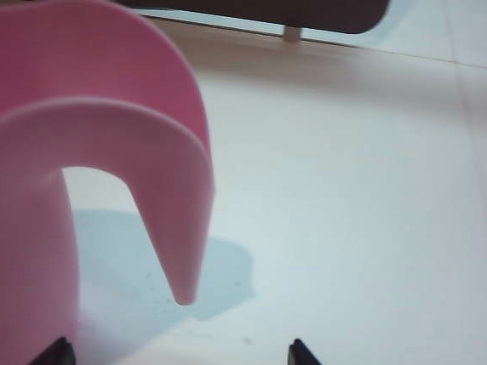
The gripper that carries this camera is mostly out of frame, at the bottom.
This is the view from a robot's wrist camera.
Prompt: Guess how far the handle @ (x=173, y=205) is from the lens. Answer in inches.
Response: 5.9

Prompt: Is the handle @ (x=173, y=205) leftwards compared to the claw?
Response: yes

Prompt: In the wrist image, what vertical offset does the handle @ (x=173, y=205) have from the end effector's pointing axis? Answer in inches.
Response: up by 0.1

